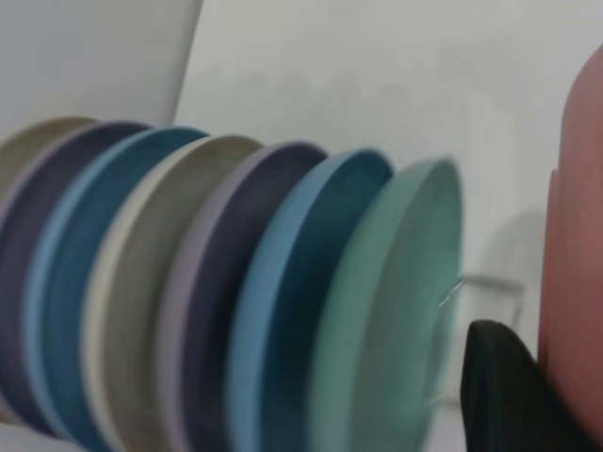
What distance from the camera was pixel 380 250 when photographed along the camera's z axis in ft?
0.748

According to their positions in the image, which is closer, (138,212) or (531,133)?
(138,212)

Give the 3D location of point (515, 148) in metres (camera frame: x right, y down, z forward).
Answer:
(0.143, -0.058, 0.399)

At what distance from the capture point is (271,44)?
0.469m

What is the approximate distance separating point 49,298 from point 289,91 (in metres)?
0.258

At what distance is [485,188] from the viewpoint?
15.80 inches

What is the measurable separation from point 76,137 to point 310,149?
131 millimetres

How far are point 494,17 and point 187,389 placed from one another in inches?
13.18

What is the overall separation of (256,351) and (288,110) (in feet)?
0.887

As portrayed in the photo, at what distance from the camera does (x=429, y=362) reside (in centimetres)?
35.6

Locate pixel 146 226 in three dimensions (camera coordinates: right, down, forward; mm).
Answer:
(-75, -3, 270)

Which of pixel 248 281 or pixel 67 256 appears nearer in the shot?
pixel 248 281

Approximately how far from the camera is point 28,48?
409 mm

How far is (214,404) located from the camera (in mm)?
258

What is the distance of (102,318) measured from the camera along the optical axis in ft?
0.835

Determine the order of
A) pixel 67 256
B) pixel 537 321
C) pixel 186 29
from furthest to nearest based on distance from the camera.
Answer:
1. pixel 186 29
2. pixel 537 321
3. pixel 67 256

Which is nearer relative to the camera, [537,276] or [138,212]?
[138,212]

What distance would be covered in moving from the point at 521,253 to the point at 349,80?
0.181 metres

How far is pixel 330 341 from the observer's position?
0.741 feet

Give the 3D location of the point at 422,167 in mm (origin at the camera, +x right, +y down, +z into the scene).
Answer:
(53, -31, 268)

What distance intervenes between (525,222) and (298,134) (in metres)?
0.180

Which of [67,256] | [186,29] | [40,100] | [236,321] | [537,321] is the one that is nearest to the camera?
[236,321]

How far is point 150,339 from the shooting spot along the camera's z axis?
0.268m
